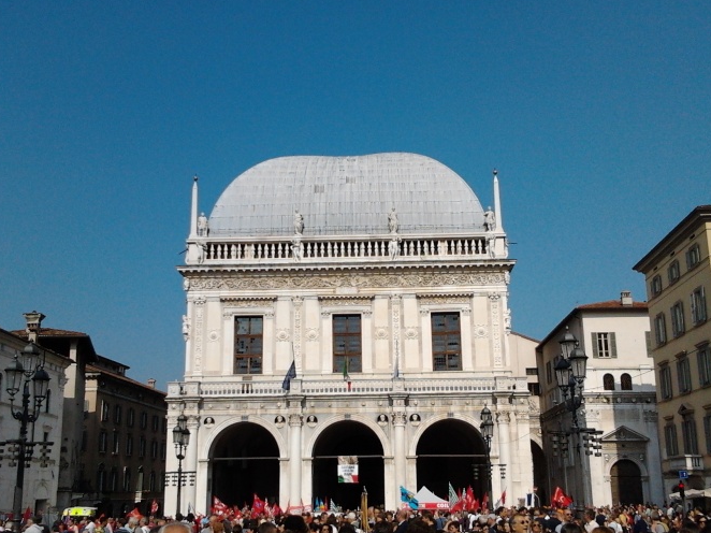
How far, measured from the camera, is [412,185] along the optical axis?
48.9 metres

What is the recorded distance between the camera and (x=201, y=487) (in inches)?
1586

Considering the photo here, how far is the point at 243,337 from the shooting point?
1747 inches

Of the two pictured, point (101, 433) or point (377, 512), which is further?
point (101, 433)

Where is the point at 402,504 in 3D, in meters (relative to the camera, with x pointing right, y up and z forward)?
(2.25, -11.47, 38.56)

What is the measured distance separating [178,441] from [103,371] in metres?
30.9

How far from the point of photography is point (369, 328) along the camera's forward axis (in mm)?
44124

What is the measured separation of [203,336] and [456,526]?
2856 cm

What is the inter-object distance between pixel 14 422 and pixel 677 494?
1361 inches

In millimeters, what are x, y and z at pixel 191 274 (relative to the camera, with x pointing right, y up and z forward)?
(-9149, -450, 44498)

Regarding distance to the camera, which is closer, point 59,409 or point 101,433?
point 59,409

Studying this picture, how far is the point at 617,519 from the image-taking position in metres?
22.5

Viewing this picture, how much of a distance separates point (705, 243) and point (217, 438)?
2590 cm

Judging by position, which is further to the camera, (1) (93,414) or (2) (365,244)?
(1) (93,414)

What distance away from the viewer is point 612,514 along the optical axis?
24.9 meters

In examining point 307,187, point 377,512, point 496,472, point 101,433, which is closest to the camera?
point 377,512

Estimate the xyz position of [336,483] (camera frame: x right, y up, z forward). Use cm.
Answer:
(-115, -1325, 4886)

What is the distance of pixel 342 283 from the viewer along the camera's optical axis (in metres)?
44.7

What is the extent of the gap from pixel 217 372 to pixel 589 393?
21.9 metres

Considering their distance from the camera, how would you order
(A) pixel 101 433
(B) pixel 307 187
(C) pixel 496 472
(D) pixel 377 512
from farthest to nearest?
(A) pixel 101 433, (B) pixel 307 187, (C) pixel 496 472, (D) pixel 377 512

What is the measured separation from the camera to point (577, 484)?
46525 millimetres

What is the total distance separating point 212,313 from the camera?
4422cm

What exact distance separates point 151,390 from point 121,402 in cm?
609
